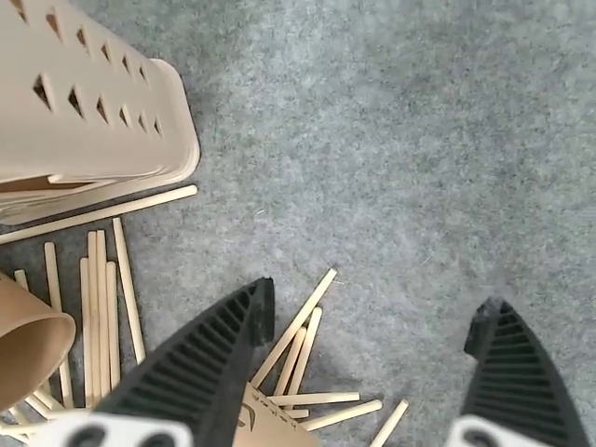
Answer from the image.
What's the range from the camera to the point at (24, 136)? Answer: 11.8 centimeters.
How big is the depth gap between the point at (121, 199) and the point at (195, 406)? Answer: 17.4 centimeters.
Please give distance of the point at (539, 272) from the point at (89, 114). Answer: 23.6 centimeters.
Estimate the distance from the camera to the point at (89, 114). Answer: 14.7 centimeters.
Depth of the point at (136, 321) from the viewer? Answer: 26.0 centimeters.
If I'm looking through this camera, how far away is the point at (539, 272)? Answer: 23.8 centimeters.
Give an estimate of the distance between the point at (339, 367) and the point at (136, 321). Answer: 12.8 centimeters.
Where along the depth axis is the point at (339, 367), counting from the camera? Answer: 25.6 centimeters.
